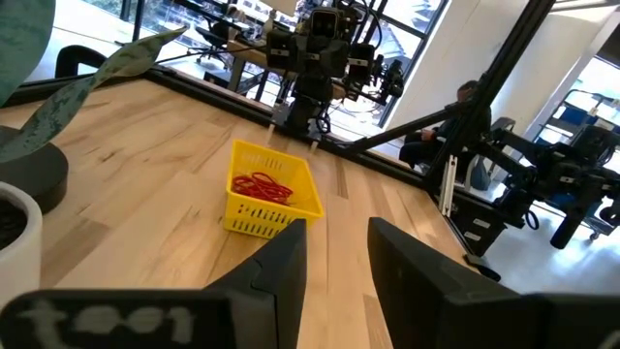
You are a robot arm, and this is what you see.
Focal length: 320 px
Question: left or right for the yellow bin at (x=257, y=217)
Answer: left

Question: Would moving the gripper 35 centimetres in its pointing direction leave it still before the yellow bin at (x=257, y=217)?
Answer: no

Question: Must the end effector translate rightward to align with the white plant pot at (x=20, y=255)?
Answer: no

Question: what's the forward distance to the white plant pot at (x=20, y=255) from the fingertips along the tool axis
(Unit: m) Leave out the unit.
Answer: 0.050

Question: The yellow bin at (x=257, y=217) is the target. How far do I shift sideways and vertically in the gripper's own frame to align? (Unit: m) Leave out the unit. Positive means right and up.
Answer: (-0.072, -0.105)

